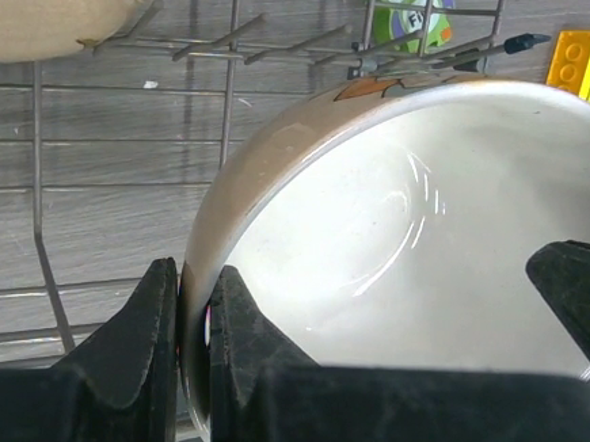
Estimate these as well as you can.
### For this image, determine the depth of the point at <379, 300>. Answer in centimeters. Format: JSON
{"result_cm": 19.5}

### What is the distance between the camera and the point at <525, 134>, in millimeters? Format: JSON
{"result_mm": 153}

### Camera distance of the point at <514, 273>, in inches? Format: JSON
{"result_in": 7.3}

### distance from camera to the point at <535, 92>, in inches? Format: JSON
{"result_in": 5.0}

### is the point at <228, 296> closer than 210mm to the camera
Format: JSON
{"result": true}

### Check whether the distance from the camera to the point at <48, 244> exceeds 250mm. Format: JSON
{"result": true}

